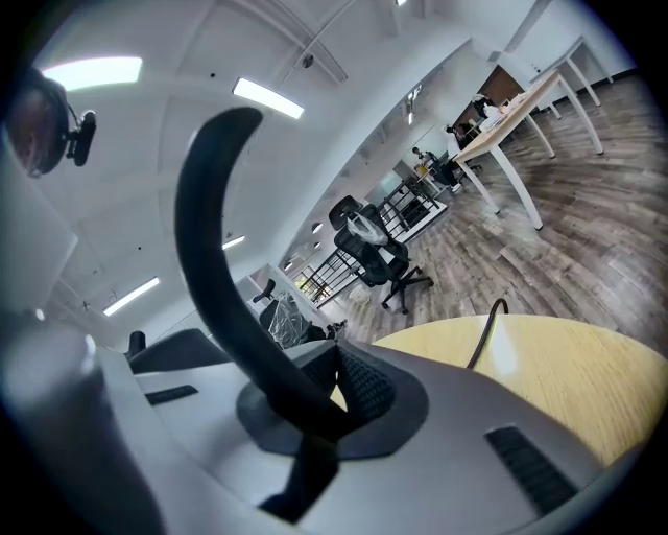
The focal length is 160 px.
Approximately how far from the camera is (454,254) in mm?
1493

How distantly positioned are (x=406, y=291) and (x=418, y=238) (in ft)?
5.198

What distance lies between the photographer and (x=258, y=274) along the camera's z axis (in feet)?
16.121

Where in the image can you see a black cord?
(484, 336)

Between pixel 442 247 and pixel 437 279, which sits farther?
pixel 442 247

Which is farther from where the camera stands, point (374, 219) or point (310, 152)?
point (310, 152)

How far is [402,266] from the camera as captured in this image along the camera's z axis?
1.454 m

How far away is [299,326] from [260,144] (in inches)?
138.63

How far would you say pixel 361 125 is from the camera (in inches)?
101.30

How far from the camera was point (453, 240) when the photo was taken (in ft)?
5.584

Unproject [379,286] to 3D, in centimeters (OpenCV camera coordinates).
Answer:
(76.0, 40.4, 259.8)

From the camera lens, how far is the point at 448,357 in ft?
0.512

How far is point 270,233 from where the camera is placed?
16.172 feet

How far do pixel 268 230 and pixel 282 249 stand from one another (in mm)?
759

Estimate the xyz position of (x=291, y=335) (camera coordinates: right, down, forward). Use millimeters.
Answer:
(-443, 752, 1509)

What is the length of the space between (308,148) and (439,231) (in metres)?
3.270

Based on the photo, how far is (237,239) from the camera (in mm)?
3480

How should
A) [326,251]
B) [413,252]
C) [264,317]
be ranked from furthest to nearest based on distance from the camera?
[326,251]
[413,252]
[264,317]
